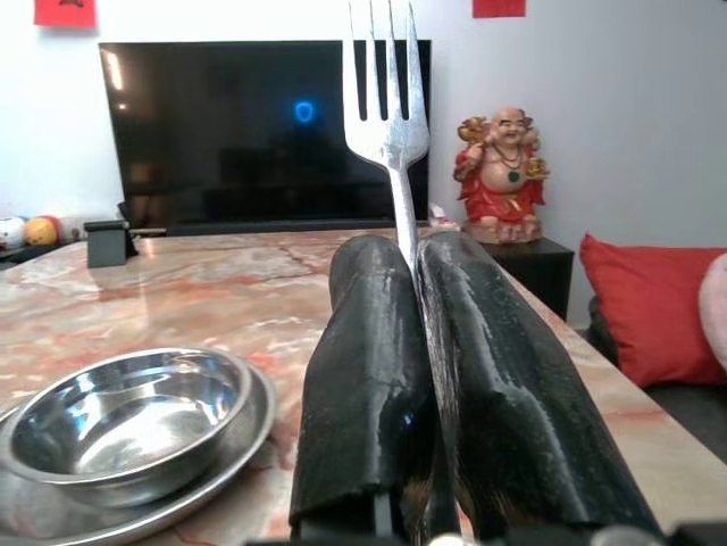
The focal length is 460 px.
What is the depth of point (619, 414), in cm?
36.4
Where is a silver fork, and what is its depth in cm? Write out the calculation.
Position in the image: (392, 142)
Endpoints: (349, 147), (429, 138)
Apparent span = sqrt((429 - 349)^2 + (147 - 138)^2) = 81 px
Actual span ≈ 2.2 cm
Distance = focal length * actual span / apparent span = 460 * 2.2 / 81 = 12.5 cm
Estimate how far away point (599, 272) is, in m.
1.02
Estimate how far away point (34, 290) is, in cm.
70.3
